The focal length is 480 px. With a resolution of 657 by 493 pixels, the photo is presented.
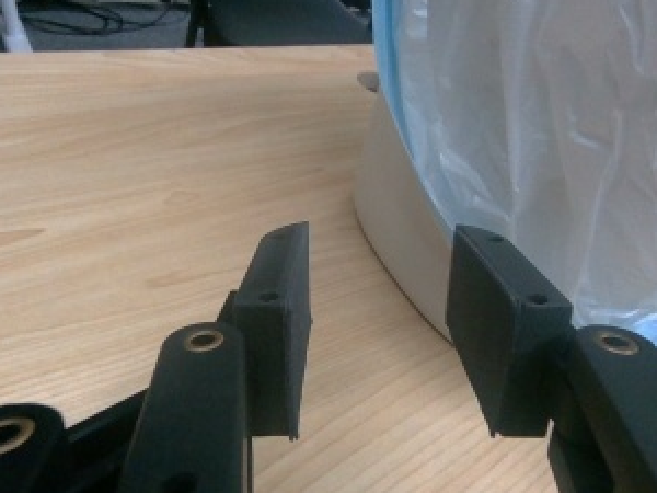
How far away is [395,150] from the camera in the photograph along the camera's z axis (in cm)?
24.0

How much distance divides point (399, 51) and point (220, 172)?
0.514 feet

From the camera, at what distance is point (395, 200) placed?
0.820 feet

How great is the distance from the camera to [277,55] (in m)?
0.45

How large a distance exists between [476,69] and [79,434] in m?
0.17

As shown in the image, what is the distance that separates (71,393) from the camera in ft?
0.62

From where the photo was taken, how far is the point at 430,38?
0.596ft

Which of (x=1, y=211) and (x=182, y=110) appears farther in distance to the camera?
(x=182, y=110)

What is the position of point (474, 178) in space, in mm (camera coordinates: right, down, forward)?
(57, -27, 185)

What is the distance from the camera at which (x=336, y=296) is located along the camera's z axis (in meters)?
0.25

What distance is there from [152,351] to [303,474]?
3.27 inches

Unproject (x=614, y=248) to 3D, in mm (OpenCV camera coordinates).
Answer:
(99, 1, 161)

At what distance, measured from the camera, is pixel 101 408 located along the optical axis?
18.6cm

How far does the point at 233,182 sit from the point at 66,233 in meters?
0.10

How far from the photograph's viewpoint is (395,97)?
192mm

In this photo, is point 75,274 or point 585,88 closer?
point 585,88

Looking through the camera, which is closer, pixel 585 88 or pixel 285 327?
pixel 285 327

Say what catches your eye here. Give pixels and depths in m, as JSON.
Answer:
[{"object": "pale plastic bag", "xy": [627, 130], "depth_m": 0.137}]
